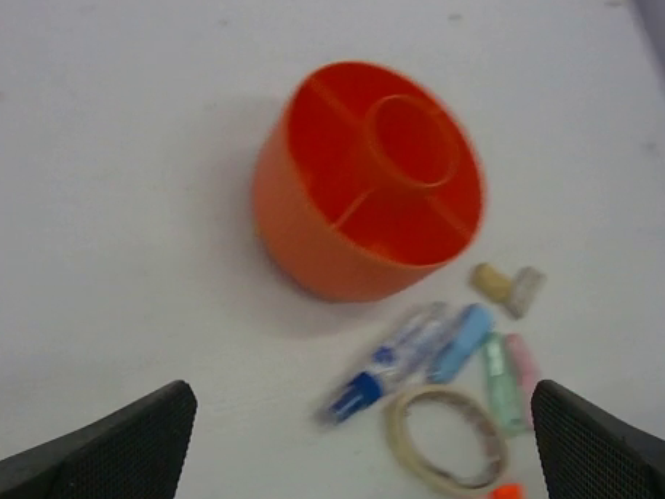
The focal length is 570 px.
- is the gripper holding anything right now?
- No, nothing is between the gripper's fingers.
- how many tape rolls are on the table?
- There is one tape roll.
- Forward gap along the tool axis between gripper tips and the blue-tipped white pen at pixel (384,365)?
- Around 16.8 centimetres.
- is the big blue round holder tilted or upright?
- The big round holder is orange-red, not blue.
